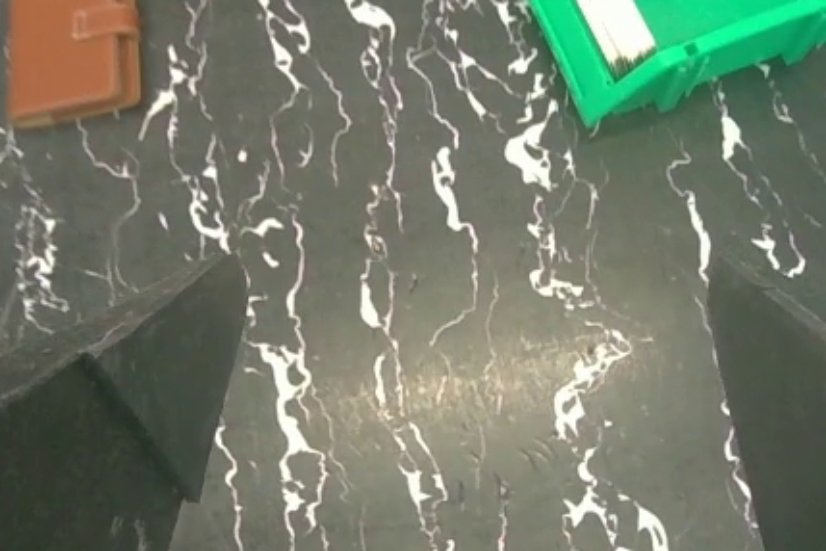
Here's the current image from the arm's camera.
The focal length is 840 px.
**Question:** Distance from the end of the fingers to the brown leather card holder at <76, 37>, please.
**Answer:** Around 445 millimeters, I'd say.

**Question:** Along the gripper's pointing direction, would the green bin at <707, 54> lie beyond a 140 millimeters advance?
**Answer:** Yes

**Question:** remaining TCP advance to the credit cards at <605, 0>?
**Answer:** Around 300 millimeters to go.

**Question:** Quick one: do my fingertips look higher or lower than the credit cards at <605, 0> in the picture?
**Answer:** The fingertips are lower in the picture.

